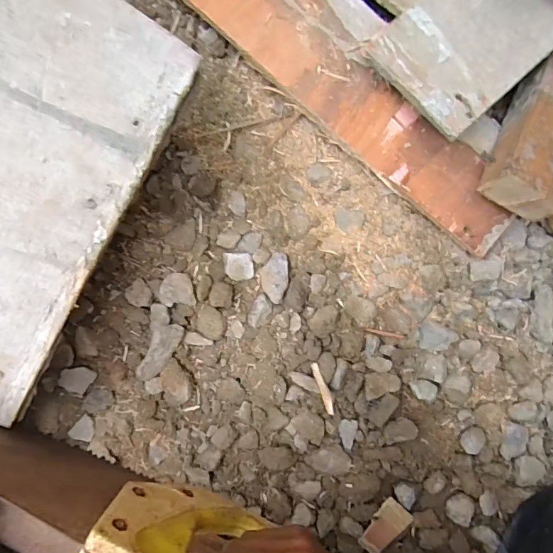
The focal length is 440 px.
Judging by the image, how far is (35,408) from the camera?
1.191 ft

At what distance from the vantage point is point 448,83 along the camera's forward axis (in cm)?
31.5

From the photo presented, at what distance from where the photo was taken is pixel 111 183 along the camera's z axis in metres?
0.26

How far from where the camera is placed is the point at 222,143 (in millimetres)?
371

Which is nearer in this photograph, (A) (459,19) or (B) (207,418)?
(A) (459,19)

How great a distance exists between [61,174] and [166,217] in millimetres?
125

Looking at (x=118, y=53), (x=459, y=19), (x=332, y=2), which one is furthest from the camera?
(x=332, y=2)

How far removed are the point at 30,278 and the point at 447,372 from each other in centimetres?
31.0

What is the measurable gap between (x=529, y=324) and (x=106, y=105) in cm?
34.2

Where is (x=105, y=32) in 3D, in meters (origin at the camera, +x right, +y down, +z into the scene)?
(-0.093, -0.133, 0.239)

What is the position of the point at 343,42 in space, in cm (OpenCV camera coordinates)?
(5.2, -18.3, 34.9)

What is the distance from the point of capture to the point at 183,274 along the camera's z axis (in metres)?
0.36

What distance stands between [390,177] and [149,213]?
0.20m

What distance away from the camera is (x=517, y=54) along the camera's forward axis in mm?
312

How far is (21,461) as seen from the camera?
0.25 m

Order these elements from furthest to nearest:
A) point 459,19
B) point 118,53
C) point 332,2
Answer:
point 332,2 > point 459,19 > point 118,53

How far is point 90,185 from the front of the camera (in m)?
0.26

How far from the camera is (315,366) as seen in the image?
35.5 centimetres

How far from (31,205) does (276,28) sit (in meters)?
0.23

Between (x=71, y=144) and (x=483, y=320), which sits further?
(x=483, y=320)

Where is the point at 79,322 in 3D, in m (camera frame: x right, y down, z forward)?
(-0.166, 0.039, 0.368)

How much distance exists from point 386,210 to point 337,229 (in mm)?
42

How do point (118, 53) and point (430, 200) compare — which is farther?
point (430, 200)
